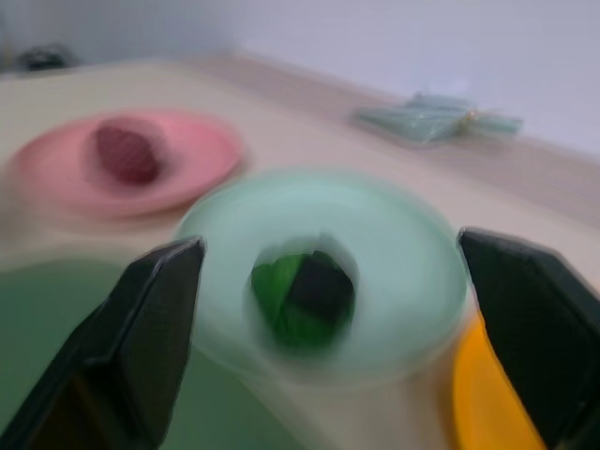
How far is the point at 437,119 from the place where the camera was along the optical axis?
0.493 metres

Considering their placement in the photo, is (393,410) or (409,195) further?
(409,195)

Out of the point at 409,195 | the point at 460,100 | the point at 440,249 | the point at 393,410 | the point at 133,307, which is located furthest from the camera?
the point at 460,100

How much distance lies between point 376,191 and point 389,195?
0.012m

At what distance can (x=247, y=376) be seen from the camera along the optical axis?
0.605 ft

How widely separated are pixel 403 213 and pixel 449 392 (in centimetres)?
15.3

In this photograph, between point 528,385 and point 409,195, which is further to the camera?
point 409,195

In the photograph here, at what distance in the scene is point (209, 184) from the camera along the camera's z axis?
0.321 m

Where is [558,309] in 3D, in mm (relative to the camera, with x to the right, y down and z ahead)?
(46, 15, 64)

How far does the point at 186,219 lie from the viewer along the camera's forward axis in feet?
0.917

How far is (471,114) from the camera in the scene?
1.679 ft

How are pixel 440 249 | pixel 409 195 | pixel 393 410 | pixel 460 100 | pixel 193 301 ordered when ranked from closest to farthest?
pixel 193 301 → pixel 393 410 → pixel 440 249 → pixel 409 195 → pixel 460 100

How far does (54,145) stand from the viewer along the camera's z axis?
356mm

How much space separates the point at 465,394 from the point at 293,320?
0.296 ft

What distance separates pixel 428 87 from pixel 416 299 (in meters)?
0.439

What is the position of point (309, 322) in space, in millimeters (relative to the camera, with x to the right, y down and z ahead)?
(8, 51, 194)

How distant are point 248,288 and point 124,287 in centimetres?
16.7

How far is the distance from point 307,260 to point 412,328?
71 millimetres

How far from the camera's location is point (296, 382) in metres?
0.184

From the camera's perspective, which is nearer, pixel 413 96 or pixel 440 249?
pixel 440 249

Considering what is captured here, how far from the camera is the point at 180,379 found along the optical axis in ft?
0.263

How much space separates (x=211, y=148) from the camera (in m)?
0.382

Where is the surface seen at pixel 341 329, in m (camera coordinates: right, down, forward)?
(0.026, 0.059, 0.206)
